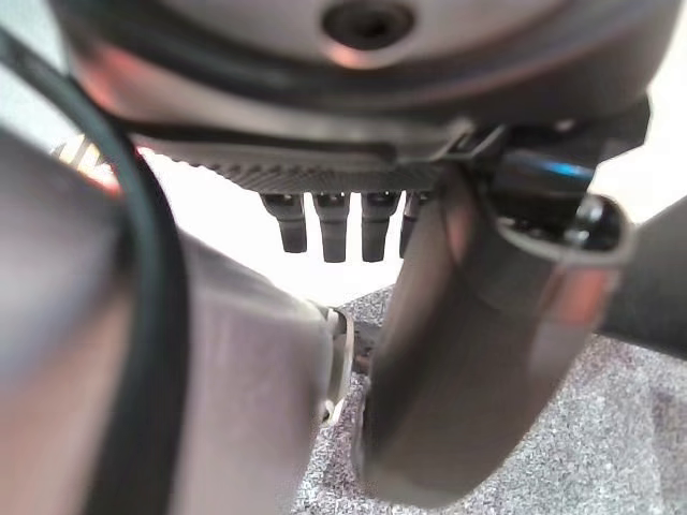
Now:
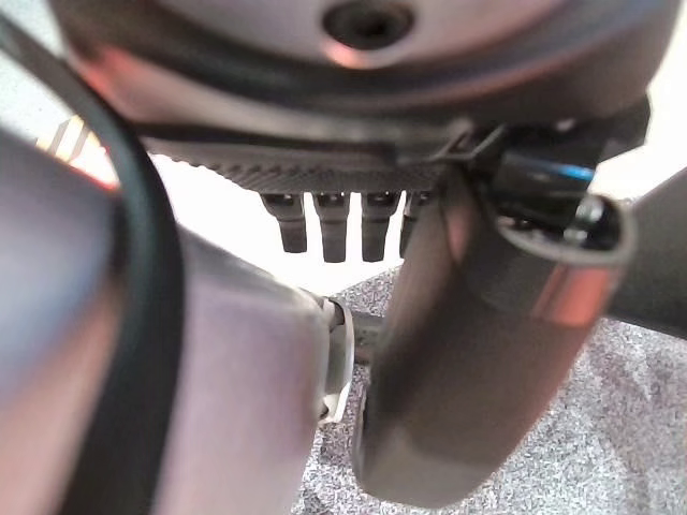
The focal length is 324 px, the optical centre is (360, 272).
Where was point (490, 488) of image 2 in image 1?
[490, 505]
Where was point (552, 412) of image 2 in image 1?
[554, 430]
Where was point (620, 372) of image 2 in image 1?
[623, 394]
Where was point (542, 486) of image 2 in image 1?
[543, 505]
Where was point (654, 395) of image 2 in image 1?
[655, 418]
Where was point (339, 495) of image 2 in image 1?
[340, 504]
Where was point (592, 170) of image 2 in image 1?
on the gripper
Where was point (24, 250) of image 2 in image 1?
moved
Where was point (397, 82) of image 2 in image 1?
on the gripper
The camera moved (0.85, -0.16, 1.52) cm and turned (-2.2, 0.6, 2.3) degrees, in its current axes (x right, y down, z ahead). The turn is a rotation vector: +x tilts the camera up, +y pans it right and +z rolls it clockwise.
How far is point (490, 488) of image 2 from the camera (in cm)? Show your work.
Same point in image 1: (490, 505)
Lens distortion: small
Without the rotation = (490, 505) rotated by (2.2, -0.6, -2.3) degrees = (491, 481)
Parallax in y = 481 − 488 = -7 px, too small to triangulate
Depth by eye ≈ 43.9 cm
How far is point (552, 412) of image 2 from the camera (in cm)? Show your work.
Same point in image 1: (554, 430)
Lens distortion: small
Without the rotation = (554, 430) rotated by (2.2, -0.6, -2.3) degrees = (552, 406)
Parallax in y = 406 − 412 = -6 px, too small to triangulate
Depth by eye ≈ 45.7 cm
